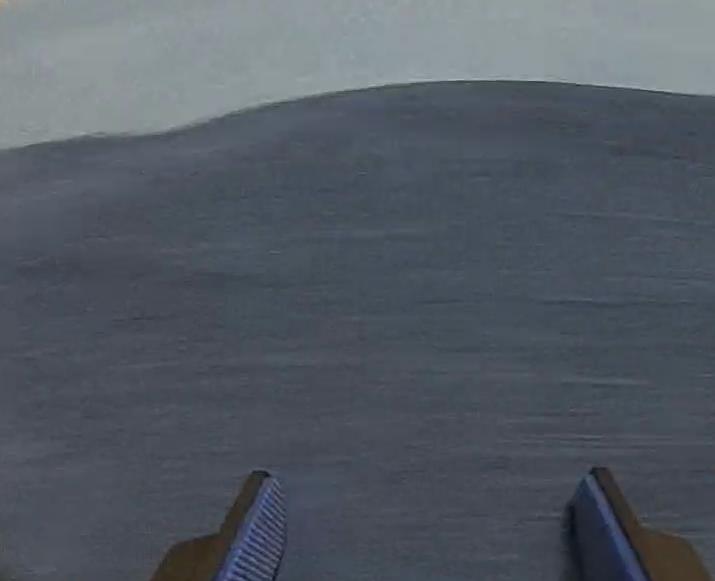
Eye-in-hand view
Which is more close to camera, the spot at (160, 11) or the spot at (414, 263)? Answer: spot at (414, 263)
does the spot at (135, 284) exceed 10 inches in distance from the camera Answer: No
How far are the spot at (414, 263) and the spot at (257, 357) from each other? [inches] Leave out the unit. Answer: 2.2
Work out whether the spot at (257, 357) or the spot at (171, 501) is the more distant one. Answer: spot at (257, 357)
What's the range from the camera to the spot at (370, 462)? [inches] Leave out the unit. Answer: 5.7
